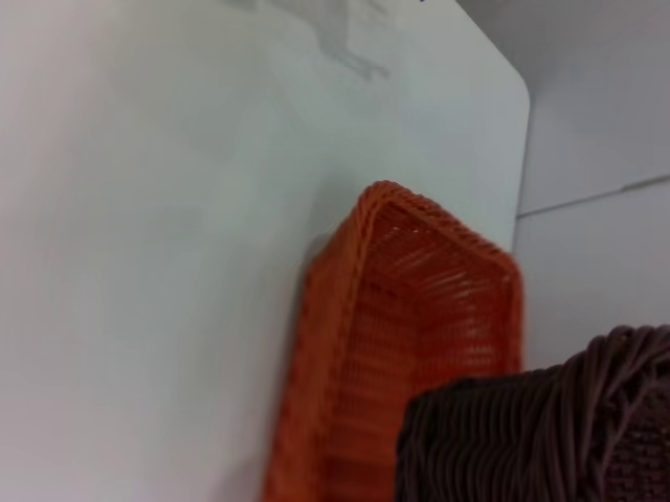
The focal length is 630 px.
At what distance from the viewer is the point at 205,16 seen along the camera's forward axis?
45.2 cm

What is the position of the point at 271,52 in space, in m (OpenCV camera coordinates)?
(-0.054, -0.154, 0.490)

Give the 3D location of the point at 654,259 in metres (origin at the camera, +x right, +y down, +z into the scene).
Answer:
(0.290, 0.007, 0.595)

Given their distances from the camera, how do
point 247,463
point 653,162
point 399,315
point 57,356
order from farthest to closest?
1. point 653,162
2. point 399,315
3. point 247,463
4. point 57,356

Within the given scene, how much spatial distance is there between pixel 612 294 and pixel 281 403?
0.349m

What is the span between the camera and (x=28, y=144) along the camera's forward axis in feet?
1.155

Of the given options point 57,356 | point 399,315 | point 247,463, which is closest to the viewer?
point 57,356

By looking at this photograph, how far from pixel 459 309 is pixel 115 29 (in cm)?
33.7

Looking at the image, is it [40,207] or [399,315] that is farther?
[399,315]

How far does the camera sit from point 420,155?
0.608m

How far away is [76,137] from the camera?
1.219ft

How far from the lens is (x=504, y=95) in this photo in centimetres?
74.5

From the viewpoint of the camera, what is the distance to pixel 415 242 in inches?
19.02

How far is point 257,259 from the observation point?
449mm

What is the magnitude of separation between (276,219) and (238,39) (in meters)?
0.135

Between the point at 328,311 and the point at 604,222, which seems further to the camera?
the point at 604,222

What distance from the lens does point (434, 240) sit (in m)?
0.479

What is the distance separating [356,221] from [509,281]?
0.176 metres

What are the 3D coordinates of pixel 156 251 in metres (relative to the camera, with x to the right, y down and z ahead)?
(-0.115, -0.001, 0.395)

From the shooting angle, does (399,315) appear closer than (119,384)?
No

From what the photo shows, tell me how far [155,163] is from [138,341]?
0.113 meters

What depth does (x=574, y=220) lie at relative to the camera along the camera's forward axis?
2.223 ft

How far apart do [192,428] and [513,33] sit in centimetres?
71.7
